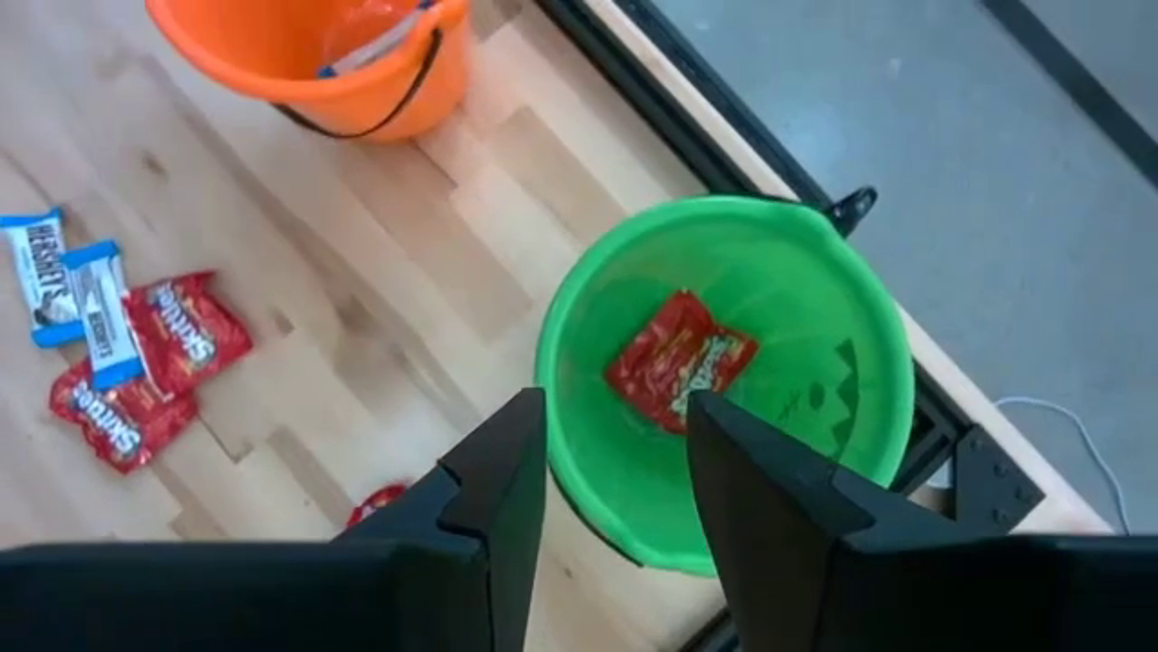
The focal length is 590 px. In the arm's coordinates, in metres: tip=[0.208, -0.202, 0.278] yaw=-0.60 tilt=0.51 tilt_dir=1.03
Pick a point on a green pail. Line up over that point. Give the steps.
Green pail: pixel (853, 354)
Going straight down, the gripper lands at: (605, 415)
Gap right in the picture ≈ 0.120 m
Gap up in the picture ≈ 0.030 m
Picture right, in the arm's axes = (cos(yaw), sin(yaw)) = (cos(-0.60), sin(-0.60)) = (0.825, -0.565)
Picture up, in the arm's axes = (-sin(yaw), cos(yaw)) = (0.565, 0.825)
Move = gap right × picture right + gap up × picture up = 0.120 × (0.825, -0.565) + 0.030 × (0.565, 0.825) = (0.116, -0.043) m
Goal = tip + move = (0.208, -0.202) + (0.116, -0.043) = (0.324, -0.245) m
Distance to move = √(0.116² + (-0.043)²) = 0.124 m
Already lined up (within 0.02 m)? 0.124 ≥ 0.02, so no
